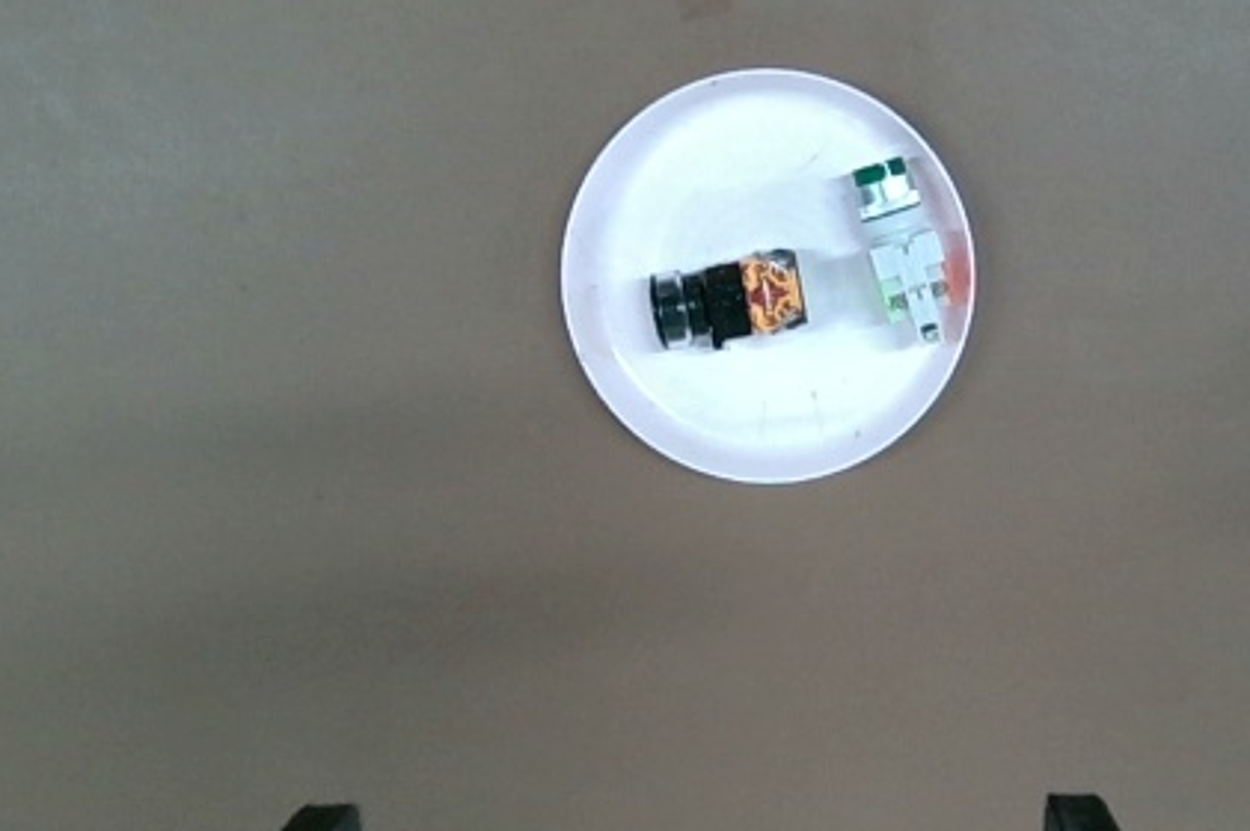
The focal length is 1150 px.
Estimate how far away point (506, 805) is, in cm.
57.7
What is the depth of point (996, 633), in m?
0.560
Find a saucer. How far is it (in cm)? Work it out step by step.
Location: (746, 155)
Opposite edges: (559, 277), (975, 277)
Span in pixels = 975 - 559 = 416 px
Physical span ≈ 18.7 cm
Distance from the camera = focal length * physical span / span in pixels = 1150 * 18.7 / 416 = 51.7 cm
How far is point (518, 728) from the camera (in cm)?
56.9
